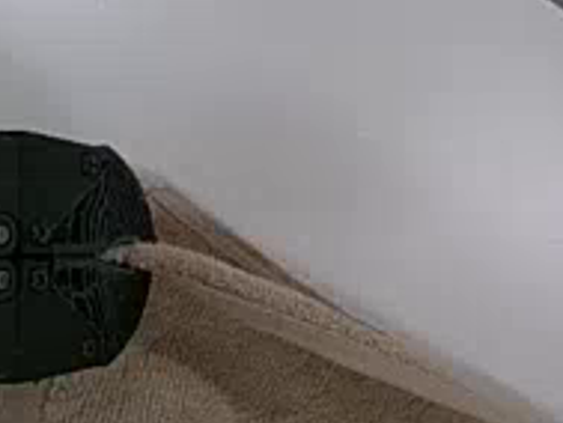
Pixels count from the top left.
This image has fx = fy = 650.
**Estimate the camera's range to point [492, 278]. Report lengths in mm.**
287mm

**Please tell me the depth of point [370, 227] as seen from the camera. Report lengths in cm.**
27.4cm

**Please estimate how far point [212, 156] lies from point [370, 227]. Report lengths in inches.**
2.8in

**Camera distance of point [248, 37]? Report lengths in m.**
0.279m

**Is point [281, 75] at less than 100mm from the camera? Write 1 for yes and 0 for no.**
0

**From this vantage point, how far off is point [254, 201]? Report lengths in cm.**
26.1cm

